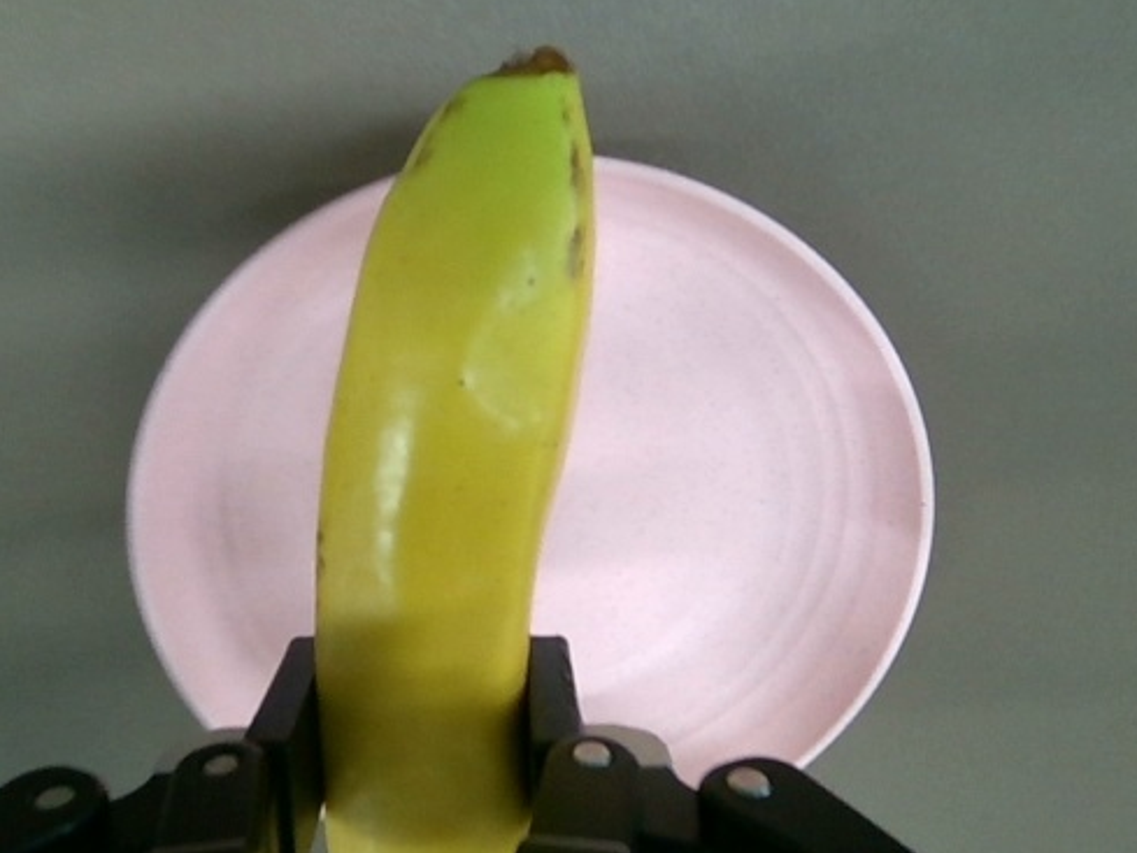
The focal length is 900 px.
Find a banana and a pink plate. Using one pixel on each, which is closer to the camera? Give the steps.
Banana: pixel (459, 377), depth ~ 12.3 cm
Pink plate: pixel (738, 552), depth ~ 24.3 cm
Depths: 12.3 < 24.3
Answer: banana
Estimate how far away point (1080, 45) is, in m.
0.209
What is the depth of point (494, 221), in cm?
12.4
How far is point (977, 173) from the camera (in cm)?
21.9
